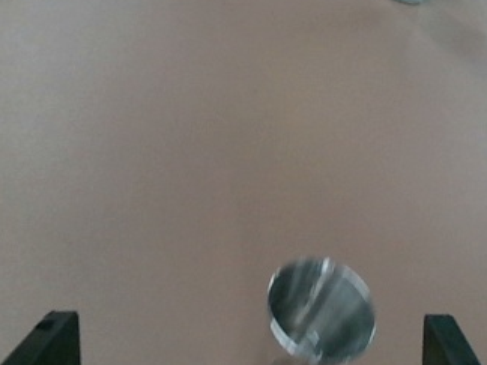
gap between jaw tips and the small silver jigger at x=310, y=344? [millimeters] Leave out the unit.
124

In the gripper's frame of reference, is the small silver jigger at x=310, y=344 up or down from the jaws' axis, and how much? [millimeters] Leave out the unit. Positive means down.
62

